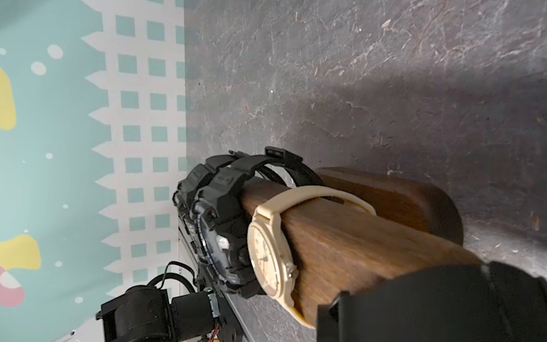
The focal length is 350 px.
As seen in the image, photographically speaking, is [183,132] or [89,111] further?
[183,132]

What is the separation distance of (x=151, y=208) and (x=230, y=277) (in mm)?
647

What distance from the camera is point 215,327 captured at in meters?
0.529

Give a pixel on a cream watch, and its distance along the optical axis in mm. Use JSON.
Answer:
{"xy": [267, 250], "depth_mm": 141}

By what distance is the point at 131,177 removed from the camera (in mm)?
772

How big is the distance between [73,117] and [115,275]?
12.55 inches

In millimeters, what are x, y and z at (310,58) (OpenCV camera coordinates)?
(32, -82, 287)

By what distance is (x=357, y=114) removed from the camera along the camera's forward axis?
23.2 cm

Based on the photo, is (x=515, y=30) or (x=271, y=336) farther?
(x=271, y=336)

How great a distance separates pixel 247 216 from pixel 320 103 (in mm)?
119

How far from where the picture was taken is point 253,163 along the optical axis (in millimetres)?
208

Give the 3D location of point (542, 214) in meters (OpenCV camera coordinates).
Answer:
(0.109, 0.016, 0.125)

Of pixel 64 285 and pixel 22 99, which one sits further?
pixel 64 285

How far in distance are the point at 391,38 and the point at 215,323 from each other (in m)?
0.464

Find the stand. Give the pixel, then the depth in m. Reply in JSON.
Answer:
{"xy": [346, 243], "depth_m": 0.107}

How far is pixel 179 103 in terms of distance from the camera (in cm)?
77.8

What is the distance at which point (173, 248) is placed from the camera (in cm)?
84.4

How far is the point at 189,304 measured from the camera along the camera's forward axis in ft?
1.745

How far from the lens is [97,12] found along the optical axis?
27.20 inches

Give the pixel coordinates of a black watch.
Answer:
(453, 308)
